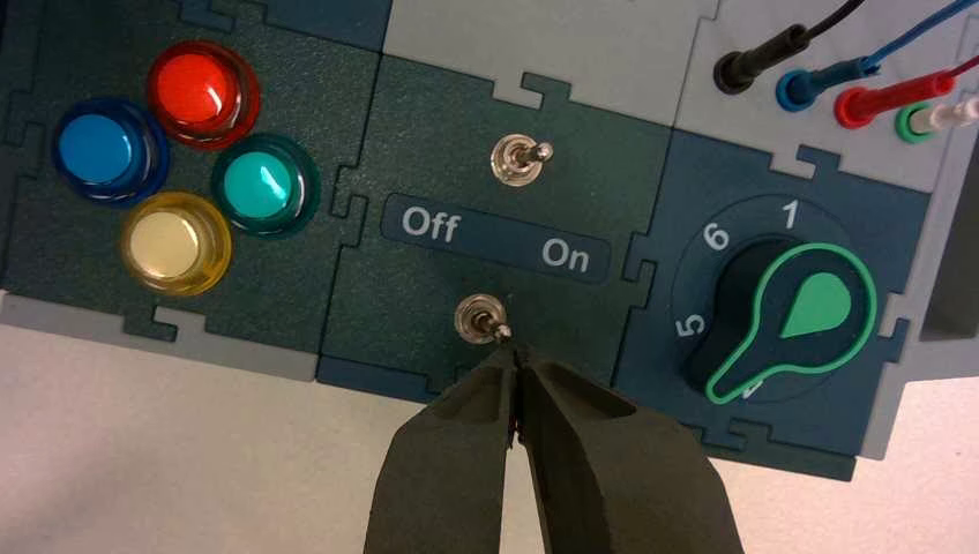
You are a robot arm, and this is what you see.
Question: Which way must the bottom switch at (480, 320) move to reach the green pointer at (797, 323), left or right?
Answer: right

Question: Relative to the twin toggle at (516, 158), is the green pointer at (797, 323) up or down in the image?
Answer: down

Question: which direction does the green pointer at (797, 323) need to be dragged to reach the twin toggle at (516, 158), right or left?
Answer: left

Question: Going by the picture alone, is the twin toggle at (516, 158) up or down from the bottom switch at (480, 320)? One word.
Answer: up

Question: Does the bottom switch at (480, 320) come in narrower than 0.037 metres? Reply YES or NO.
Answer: YES.

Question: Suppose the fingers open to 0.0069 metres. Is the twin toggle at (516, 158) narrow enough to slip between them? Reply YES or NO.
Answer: NO.

